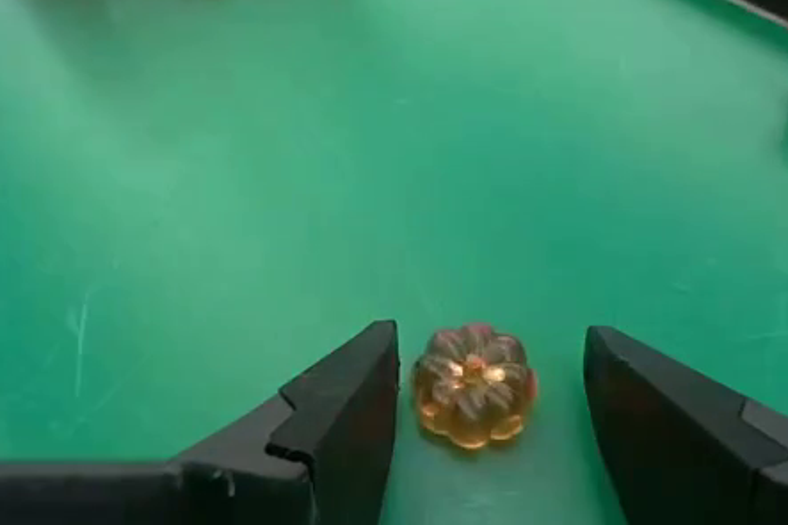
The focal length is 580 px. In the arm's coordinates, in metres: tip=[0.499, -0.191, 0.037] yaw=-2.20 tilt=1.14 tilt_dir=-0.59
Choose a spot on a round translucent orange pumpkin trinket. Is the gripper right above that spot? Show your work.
Round translucent orange pumpkin trinket: pixel (472, 385)
Going straight down, the gripper lands at: (495, 350)
Offset right in the image ≈ -0.006 m
Offset up in the image ≈ -0.008 m
Image right, in the arm's axes = (cos(yaw), sin(yaw)) = (cos(-2.20), sin(-2.20)) = (-0.589, -0.808)
Image up, in the arm's axes = (-sin(yaw), cos(yaw)) = (0.808, -0.589)
Move = offset right · image right + offset up · image up = -0.006 · (-0.589, -0.808) + (-0.008) · (0.808, -0.589) = (-0.003, 0.010) m
Target = tip + move = (0.499, -0.191) + (-0.003, 0.010) = (0.496, -0.181) m
Distance to move = √((-0.003)² + 0.010²) = 0.010 m
Lined up (within 0.02 m)? 0.010 < 0.02, so yes
